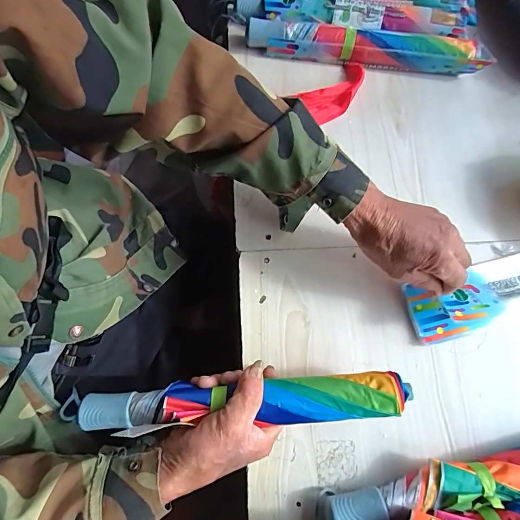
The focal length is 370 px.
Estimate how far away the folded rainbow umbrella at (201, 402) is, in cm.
38.3
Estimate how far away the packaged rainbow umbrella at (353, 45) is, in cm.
55.4
